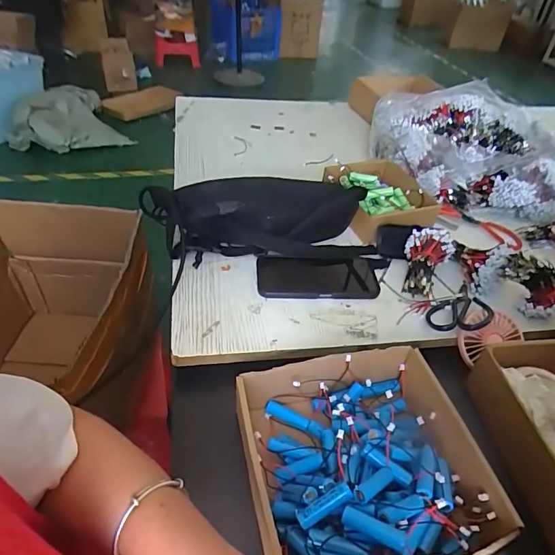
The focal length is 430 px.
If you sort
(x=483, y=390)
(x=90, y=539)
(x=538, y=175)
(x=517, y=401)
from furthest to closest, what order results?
(x=538, y=175), (x=483, y=390), (x=517, y=401), (x=90, y=539)

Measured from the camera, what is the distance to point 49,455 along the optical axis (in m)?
0.295

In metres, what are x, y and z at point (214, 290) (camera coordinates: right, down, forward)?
(-0.085, 0.017, 0.582)

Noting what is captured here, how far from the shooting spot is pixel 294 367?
460 millimetres

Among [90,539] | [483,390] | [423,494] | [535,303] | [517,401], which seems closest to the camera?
[90,539]

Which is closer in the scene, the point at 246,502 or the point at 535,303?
the point at 246,502

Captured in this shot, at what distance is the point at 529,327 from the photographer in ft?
1.959

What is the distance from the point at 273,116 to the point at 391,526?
0.953m

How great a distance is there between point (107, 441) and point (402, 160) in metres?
0.675

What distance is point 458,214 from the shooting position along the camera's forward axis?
2.523 feet

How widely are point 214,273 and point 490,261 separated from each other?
388mm

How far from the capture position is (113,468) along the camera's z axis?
1.063 feet

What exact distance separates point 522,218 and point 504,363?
0.385 meters

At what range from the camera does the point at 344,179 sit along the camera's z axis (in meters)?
0.763

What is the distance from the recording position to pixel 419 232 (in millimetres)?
632

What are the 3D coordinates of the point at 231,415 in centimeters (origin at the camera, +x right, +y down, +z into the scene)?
(-5.5, 16.5, 51.8)

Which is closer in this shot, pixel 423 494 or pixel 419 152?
pixel 423 494

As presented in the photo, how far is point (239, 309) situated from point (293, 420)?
0.159m

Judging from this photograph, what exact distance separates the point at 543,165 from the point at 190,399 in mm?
706

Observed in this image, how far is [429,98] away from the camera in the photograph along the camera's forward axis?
87.4 cm

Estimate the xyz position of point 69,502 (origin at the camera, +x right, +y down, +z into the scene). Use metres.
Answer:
(-0.147, 0.159, 0.305)

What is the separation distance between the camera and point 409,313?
1.891ft

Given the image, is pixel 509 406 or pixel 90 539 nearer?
pixel 90 539
